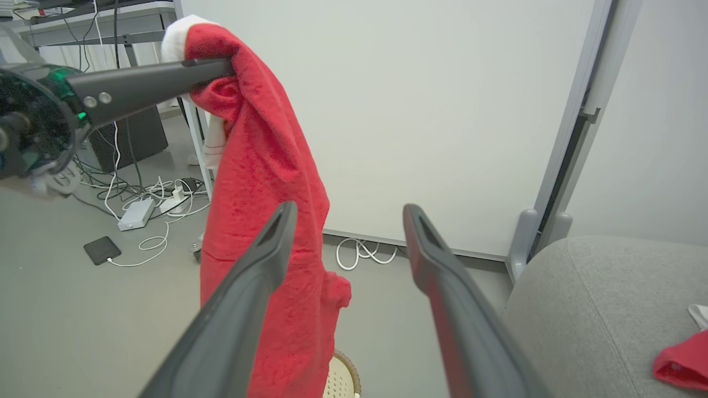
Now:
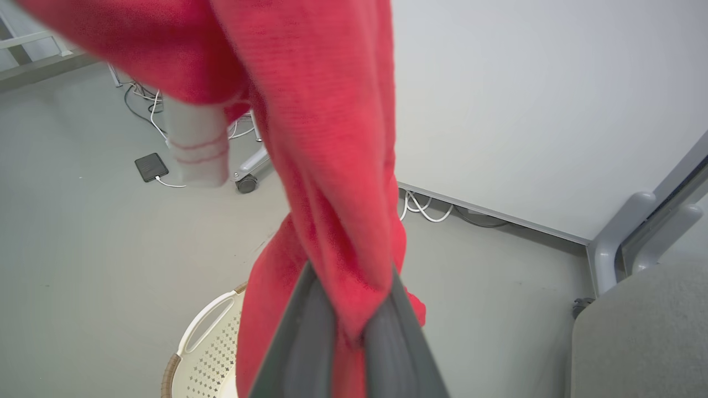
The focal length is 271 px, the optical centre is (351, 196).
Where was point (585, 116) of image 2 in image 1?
[470, 161]
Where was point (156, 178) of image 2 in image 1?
[107, 260]
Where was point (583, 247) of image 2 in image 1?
[503, 264]
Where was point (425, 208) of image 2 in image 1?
[374, 253]
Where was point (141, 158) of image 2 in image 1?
[90, 243]
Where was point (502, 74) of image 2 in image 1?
[408, 139]
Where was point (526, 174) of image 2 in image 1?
[443, 210]
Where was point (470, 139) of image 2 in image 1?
[397, 188]
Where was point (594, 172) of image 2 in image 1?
[489, 200]
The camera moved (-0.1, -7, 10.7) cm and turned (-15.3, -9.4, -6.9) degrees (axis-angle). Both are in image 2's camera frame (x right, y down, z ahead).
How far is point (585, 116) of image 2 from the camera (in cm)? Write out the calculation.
In image 1: (470, 161)
Lens distortion: too large to triangulate
Depth ≈ 47.2 cm
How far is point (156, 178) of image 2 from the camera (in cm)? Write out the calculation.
In image 1: (107, 260)
Lens distortion: too large to triangulate
Depth ≈ 93.6 cm
